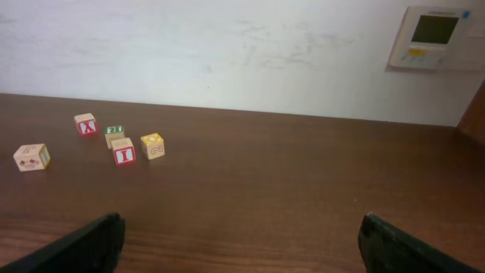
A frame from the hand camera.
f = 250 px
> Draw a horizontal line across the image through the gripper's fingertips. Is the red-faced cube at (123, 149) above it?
Yes.
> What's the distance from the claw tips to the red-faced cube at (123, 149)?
13.8 in away.
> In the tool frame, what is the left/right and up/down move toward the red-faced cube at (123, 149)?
Move 7.4 in left and 4.4 in down.
